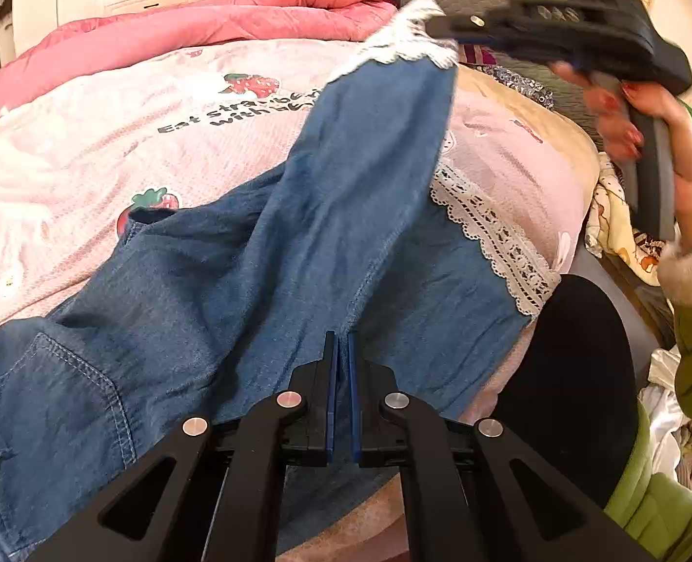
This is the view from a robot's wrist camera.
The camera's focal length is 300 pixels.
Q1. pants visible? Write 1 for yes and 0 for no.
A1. 1

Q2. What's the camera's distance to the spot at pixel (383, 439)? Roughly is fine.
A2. Roughly 7 cm.

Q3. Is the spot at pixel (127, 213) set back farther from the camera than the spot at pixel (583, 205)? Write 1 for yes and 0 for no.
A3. 0

